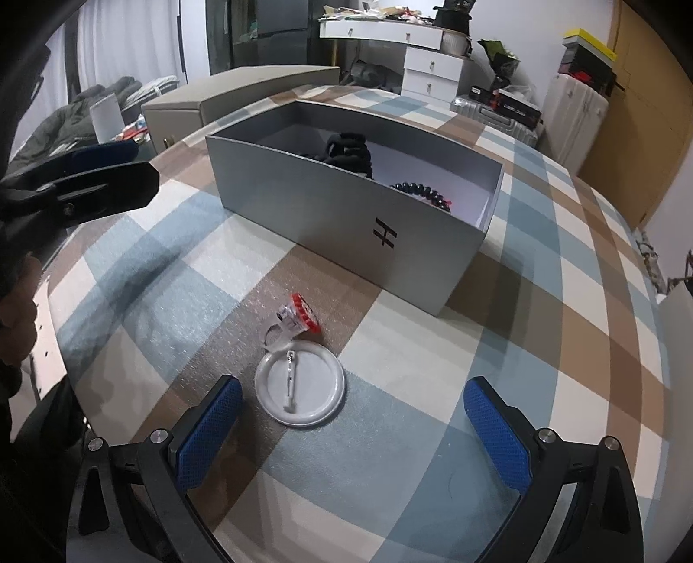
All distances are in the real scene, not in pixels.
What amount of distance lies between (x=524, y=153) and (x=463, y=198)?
34.1 centimetres

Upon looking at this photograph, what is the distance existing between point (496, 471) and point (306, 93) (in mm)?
607

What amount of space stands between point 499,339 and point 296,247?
0.141 meters

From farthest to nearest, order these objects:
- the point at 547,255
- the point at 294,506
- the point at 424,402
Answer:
the point at 547,255 > the point at 424,402 > the point at 294,506

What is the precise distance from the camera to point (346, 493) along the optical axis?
0.309 ft

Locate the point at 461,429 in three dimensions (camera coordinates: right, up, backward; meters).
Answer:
(0.053, -0.064, -0.113)

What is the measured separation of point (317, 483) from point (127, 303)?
0.164 metres

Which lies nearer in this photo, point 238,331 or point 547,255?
point 238,331

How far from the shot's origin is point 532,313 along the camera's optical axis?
157 mm

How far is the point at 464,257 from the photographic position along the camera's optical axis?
0.109 m

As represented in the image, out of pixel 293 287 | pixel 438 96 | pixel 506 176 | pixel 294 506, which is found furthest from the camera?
pixel 438 96

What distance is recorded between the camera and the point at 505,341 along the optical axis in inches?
5.62

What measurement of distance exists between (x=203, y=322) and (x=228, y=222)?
85 mm

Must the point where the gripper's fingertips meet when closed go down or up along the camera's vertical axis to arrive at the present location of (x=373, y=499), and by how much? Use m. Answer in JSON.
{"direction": "down", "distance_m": 0.051}

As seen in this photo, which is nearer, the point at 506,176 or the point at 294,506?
the point at 294,506

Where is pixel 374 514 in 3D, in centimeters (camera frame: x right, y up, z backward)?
(0.9, -9.4, -8.9)

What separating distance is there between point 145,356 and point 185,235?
0.324ft

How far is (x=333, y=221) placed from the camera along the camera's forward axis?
5.39 inches

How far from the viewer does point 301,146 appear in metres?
0.218

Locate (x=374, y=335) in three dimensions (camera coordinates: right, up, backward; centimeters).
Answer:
(1.1, -1.8, -13.9)

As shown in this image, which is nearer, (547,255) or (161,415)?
(161,415)

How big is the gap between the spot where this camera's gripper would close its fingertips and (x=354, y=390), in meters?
0.010

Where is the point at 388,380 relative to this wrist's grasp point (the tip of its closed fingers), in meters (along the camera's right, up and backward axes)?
(0.015, -0.003, 0.003)

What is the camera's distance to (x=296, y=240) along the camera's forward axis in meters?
0.168

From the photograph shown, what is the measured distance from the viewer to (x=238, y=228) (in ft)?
0.580

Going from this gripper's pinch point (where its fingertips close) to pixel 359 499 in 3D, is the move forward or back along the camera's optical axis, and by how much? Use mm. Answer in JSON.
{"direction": "back", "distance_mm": 37}

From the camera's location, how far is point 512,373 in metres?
0.131
